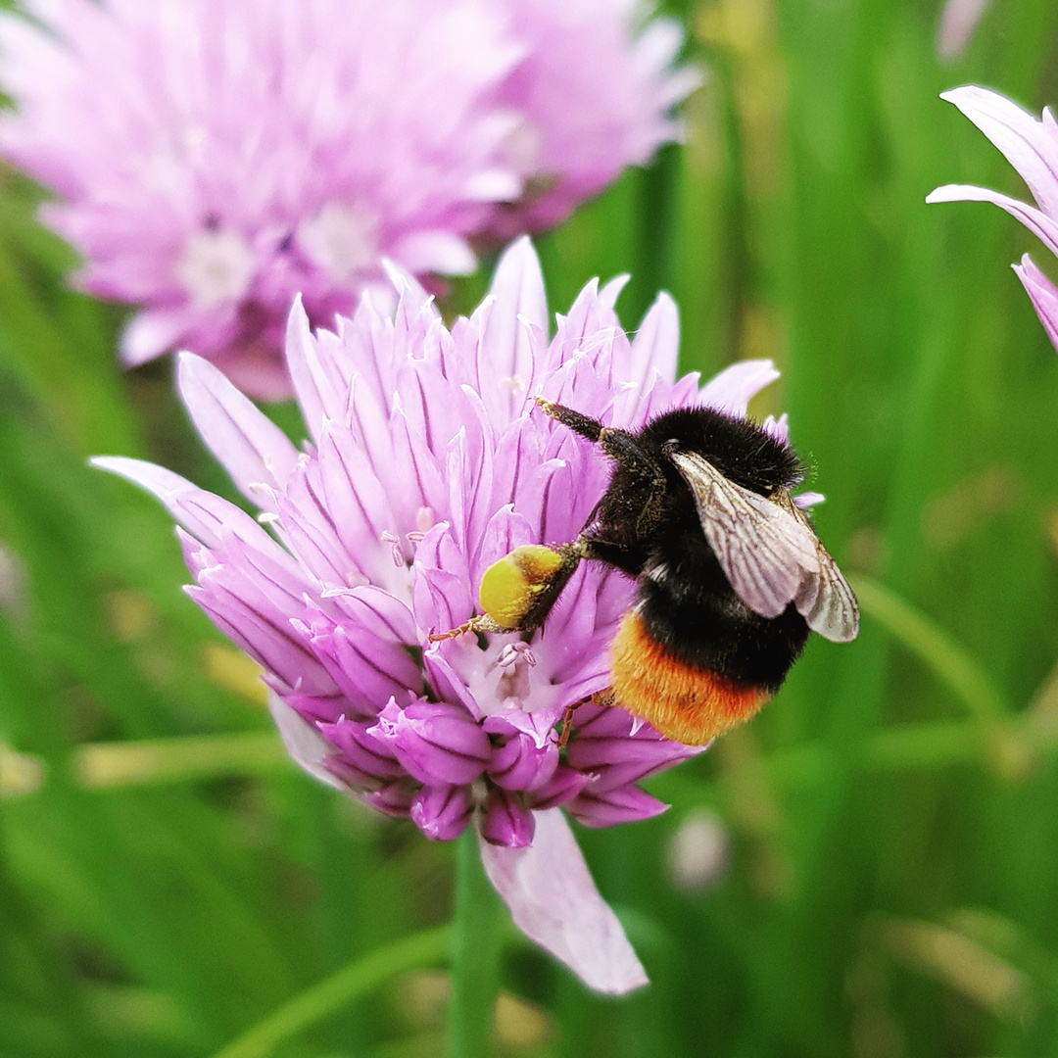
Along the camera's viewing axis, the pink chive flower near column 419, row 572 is 73 millimetres out.
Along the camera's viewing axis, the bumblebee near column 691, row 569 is 74 millimetres out.
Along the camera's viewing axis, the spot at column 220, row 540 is 76 millimetres out.
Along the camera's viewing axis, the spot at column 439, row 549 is 74 millimetres out.
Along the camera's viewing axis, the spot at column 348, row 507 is 77 millimetres out.
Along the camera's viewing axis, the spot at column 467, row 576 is 76 millimetres out.
